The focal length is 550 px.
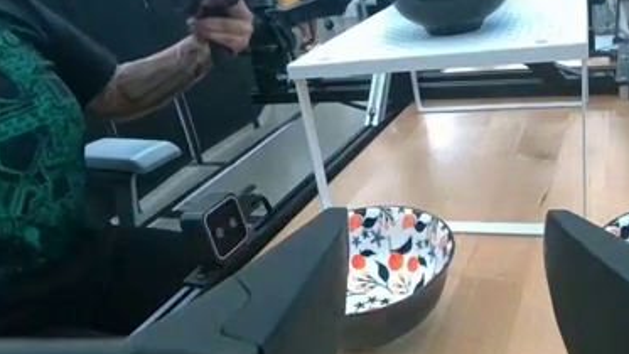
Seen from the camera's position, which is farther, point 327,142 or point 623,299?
point 327,142

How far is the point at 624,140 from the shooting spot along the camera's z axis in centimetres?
55.2

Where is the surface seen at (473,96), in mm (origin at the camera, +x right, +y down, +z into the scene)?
(243, -122, 803)

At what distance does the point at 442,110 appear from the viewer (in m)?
0.77

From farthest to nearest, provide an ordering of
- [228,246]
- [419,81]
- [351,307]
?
[419,81], [228,246], [351,307]

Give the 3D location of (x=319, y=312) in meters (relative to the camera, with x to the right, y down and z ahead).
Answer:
(0.001, 0.019, 0.080)

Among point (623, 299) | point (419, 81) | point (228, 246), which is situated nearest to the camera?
point (623, 299)

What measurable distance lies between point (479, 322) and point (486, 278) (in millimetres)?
50

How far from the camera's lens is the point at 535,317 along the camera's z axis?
1.121 ft

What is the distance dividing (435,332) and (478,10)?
25.8 centimetres

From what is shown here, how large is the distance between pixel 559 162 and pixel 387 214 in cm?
25.5

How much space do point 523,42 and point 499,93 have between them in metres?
0.42

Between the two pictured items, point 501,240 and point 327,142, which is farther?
point 327,142

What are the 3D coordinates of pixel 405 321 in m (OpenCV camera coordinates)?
(0.055, 0.085, 0.321)

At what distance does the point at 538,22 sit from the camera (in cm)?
42.9

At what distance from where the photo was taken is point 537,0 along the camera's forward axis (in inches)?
20.52

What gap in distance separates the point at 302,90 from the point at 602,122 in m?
0.38

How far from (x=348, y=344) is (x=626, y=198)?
11.69 inches

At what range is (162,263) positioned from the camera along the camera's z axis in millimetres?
522

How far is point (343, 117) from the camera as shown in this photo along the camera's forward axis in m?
0.81

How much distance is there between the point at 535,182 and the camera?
52.1 centimetres

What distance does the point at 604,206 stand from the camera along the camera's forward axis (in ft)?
1.49

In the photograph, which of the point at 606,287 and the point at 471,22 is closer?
the point at 606,287
